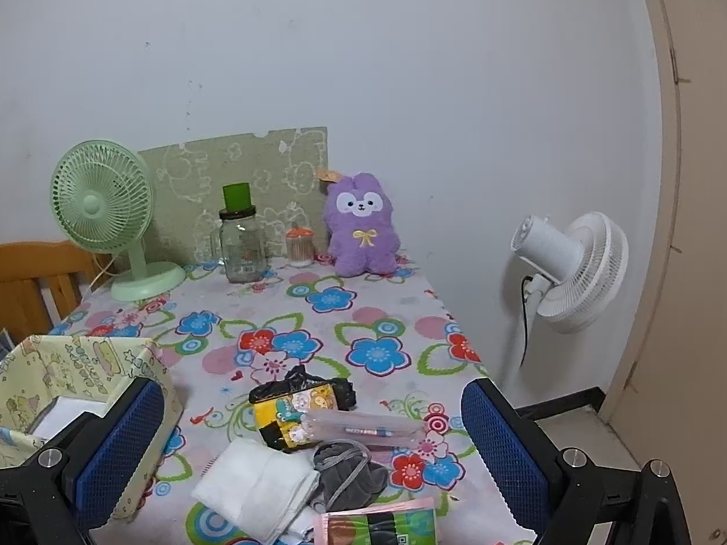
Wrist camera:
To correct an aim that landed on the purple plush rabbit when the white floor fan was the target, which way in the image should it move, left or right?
right
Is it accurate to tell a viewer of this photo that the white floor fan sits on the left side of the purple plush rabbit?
no
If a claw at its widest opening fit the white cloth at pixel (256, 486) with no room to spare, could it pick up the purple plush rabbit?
no
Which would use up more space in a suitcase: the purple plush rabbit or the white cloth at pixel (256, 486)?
the purple plush rabbit
